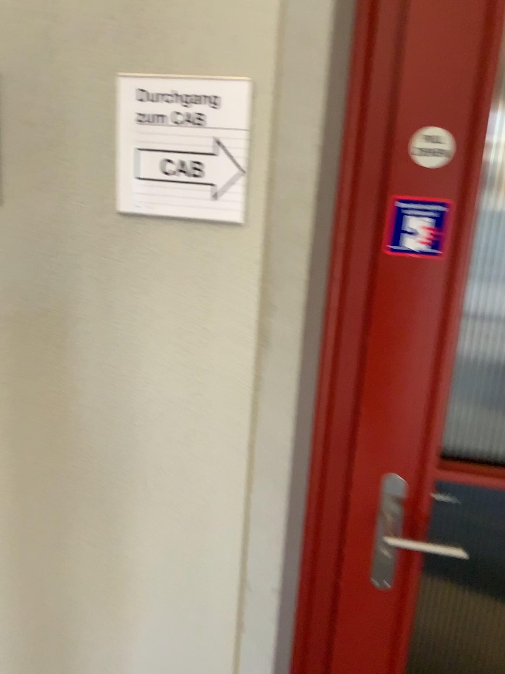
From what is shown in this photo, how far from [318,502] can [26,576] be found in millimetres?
631

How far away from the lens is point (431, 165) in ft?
2.81

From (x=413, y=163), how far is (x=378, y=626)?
0.84m

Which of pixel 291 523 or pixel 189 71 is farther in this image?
pixel 291 523

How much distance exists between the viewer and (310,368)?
93cm

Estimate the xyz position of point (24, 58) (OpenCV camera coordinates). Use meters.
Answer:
(-0.37, -0.44, 0.91)

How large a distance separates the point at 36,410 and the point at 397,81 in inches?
33.2

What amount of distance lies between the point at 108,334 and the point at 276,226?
14.2 inches

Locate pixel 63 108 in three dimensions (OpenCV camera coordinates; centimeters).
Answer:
(-31, -36, 91)

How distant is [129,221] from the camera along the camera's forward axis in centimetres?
93

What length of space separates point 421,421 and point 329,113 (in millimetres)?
516

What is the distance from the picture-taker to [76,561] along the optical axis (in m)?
1.12

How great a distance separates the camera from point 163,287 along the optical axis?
37.1 inches

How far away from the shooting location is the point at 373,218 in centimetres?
91

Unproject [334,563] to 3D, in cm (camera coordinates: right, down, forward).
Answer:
(16, 45, 107)

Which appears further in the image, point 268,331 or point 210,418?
point 210,418

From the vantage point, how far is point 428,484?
0.96 m

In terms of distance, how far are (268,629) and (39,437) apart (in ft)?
1.82

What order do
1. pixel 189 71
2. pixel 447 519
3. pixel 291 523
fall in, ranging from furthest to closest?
pixel 291 523
pixel 447 519
pixel 189 71

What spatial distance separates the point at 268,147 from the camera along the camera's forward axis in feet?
2.75

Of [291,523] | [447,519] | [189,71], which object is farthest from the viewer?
[291,523]

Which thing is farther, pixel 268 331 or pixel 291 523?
pixel 291 523

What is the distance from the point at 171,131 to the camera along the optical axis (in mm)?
878
